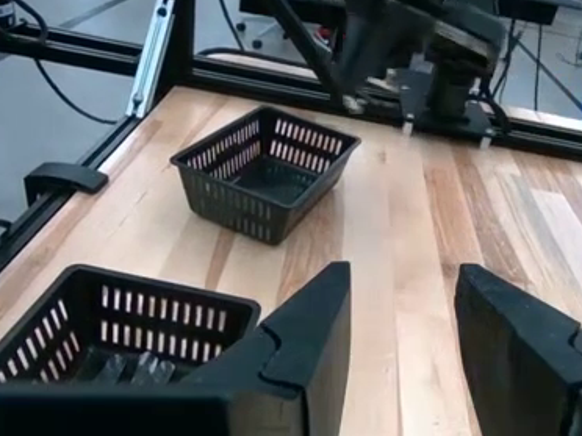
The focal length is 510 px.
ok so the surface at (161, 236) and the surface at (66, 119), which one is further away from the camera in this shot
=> the surface at (66, 119)
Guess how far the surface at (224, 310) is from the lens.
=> 29.9 cm
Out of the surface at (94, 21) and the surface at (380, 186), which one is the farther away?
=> the surface at (94, 21)
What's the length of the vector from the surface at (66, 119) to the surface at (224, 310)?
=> 236.9 cm
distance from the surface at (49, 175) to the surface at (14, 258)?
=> 10.1 cm
